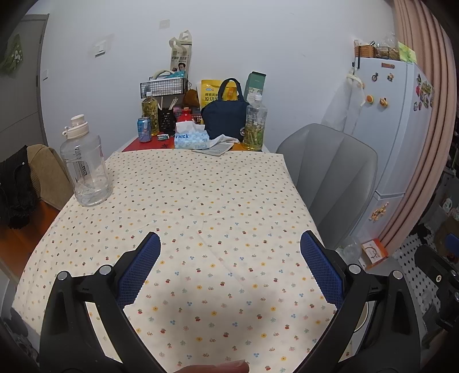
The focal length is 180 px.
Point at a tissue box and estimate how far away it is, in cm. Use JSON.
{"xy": [187, 140], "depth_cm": 65.3}
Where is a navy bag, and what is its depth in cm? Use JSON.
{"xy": [222, 117], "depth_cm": 73.7}
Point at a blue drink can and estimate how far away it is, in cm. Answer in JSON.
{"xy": [144, 124], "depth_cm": 70.4}
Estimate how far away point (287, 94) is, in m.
1.001
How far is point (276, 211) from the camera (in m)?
0.414
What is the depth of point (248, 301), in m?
0.227
